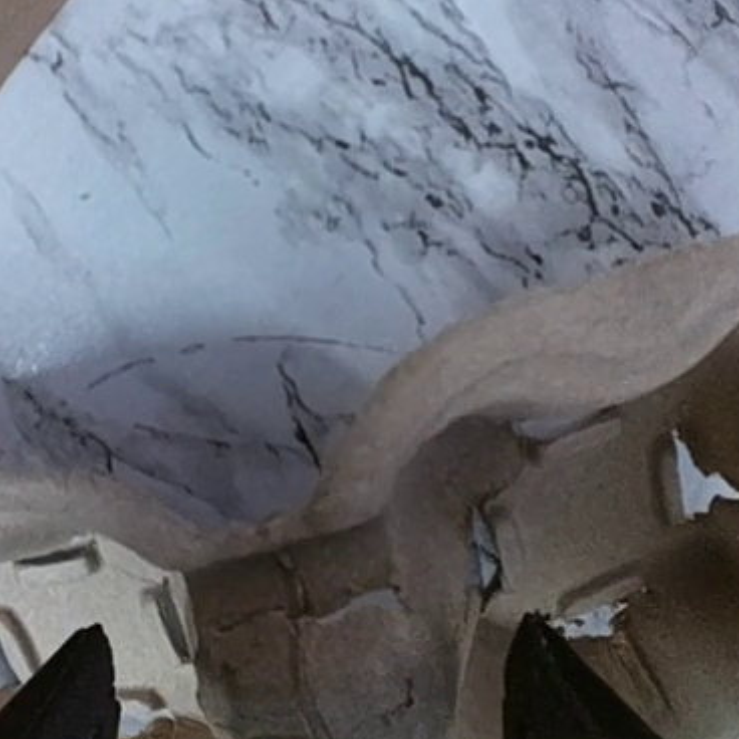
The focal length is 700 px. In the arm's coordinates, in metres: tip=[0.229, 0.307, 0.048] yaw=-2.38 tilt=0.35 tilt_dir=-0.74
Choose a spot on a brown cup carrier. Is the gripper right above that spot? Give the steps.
Brown cup carrier: at (312, 651)
Spot straight below the gripper: (310, 665)
Error right in the picture ≈ 0.000 m
Error up in the picture ≈ 0.012 m
Picture right, in the arm's axes = (cos(yaw), sin(yaw)) = (cos(-2.38), sin(-2.38)) = (-0.724, -0.690)
Picture up, in the arm's axes = (-sin(yaw), cos(yaw)) = (0.690, -0.724)
Move = error right × picture right + error up × picture up = 0.000 × (-0.724, -0.690) + 0.012 × (0.690, -0.724) = (0.008, -0.009) m
Goal = tip + move = (0.229, 0.307) + (0.008, -0.009) = (0.237, 0.298) m
Distance to move = √(0.008² + (-0.009)²) = 0.012 m
Lined up (within 0.02 m)? 0.012 < 0.02, so yes
